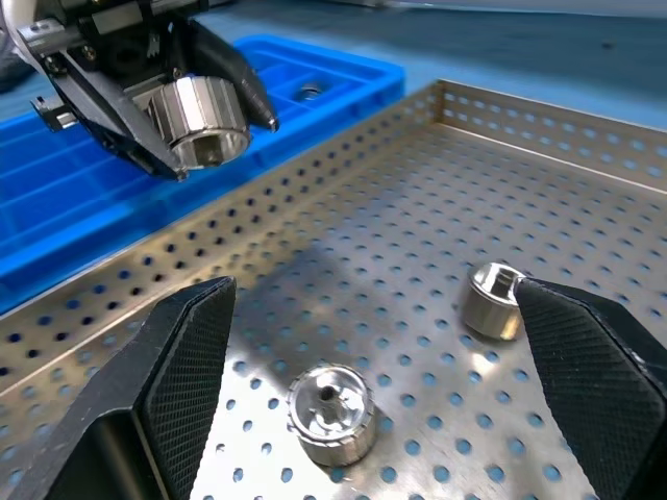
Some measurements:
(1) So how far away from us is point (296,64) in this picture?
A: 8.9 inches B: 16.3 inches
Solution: B: 16.3 inches
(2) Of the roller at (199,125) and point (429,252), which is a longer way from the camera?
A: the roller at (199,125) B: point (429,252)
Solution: B: point (429,252)
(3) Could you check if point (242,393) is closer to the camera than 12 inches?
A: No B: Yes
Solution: B: Yes
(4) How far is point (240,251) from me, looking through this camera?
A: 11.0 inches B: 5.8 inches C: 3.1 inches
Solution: A: 11.0 inches
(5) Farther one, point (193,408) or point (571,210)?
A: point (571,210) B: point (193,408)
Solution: A: point (571,210)
